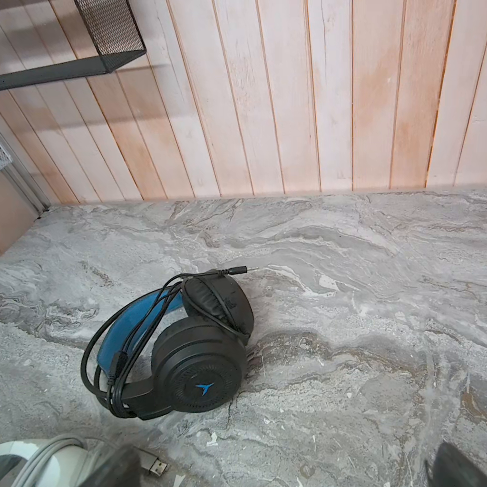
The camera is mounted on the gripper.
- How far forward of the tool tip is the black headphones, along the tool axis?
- 18.0 centimetres.
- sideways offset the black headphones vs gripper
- Left: 8.6 centimetres.
